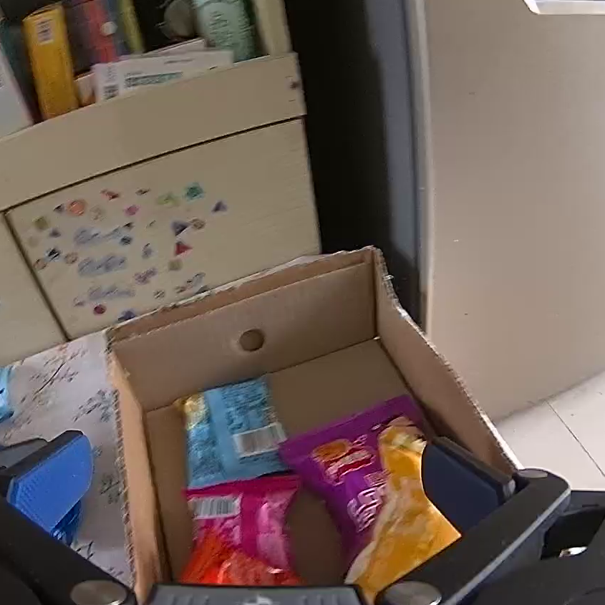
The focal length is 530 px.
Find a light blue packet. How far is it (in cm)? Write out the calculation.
Pixel: (234, 425)
Opposite edges: (186, 444), (279, 422)
Apparent span = √((279 - 186)² + (444 - 422)²) = 96 px
Real span ≈ 6.3 cm
Depth = focal length · real span / apparent span = 530 · 6.3 / 96 = 34.8 cm
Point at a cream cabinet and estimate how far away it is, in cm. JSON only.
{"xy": [59, 228], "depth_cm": 43.6}
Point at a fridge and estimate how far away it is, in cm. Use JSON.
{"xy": [560, 149], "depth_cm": 39.5}
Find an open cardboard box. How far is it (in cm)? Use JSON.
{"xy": [388, 314], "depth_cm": 36.9}
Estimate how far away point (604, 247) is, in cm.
49.0
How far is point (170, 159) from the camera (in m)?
0.429
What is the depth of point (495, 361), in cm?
55.3
